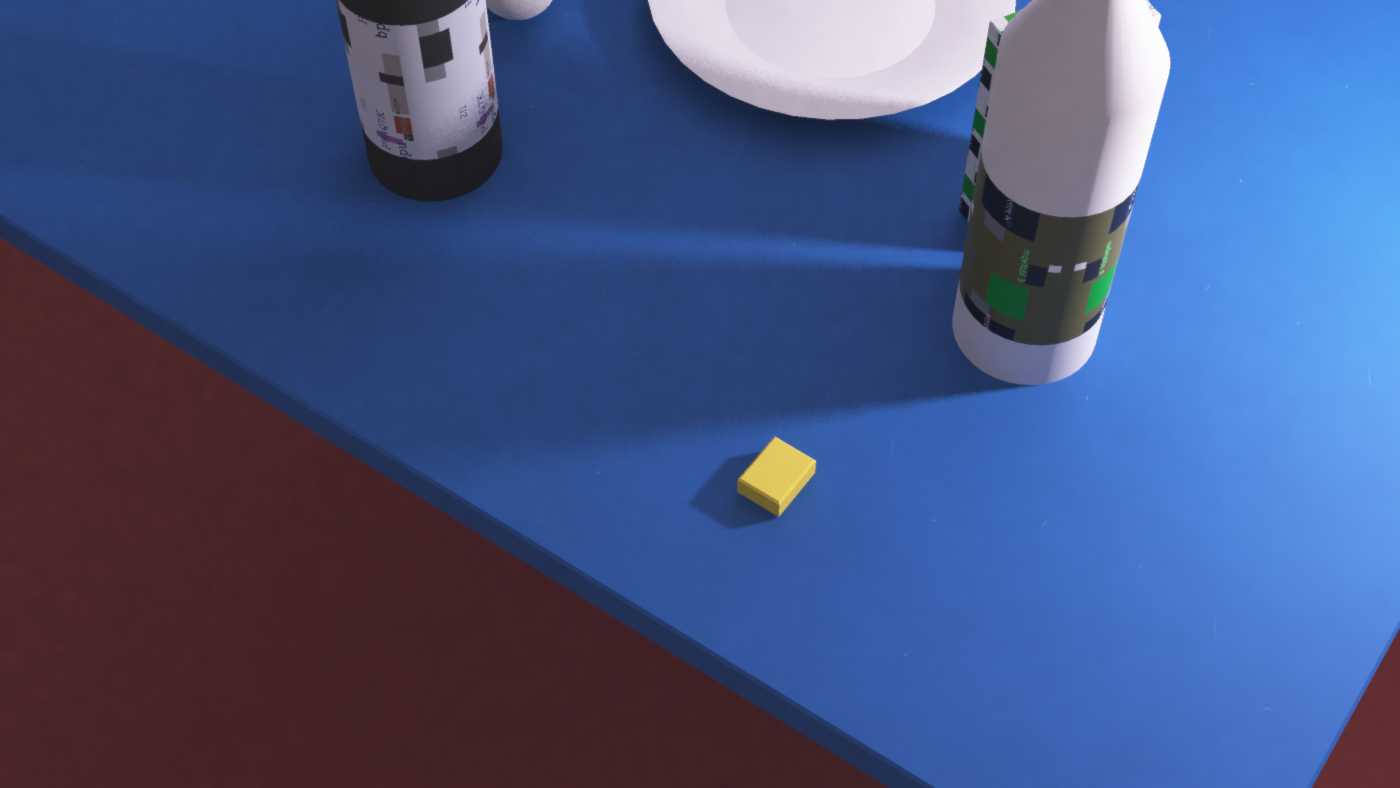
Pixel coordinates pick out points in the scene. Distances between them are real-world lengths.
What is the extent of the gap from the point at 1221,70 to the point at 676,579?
538mm

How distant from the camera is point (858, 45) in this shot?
53.21 inches

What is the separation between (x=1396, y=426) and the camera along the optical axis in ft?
3.857

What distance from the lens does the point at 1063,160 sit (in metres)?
1.031

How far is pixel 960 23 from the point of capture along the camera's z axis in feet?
4.445

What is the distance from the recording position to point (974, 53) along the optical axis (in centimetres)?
132.9

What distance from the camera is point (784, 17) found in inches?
53.82

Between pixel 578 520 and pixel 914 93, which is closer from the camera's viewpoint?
pixel 578 520

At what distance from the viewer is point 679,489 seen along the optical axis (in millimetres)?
1150

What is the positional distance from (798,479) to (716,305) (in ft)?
0.477

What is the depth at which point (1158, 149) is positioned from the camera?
4.272ft

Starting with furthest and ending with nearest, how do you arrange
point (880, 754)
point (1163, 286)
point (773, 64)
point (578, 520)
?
point (773, 64)
point (1163, 286)
point (578, 520)
point (880, 754)

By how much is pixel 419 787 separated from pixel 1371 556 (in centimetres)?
113.8

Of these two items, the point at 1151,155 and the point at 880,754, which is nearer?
the point at 880,754

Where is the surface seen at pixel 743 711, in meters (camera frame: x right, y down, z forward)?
(0.045, 0.327, 2.048)

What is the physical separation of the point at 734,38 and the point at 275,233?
0.338 meters

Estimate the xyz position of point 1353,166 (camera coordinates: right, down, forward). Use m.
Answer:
(0.425, -0.148, 1.294)
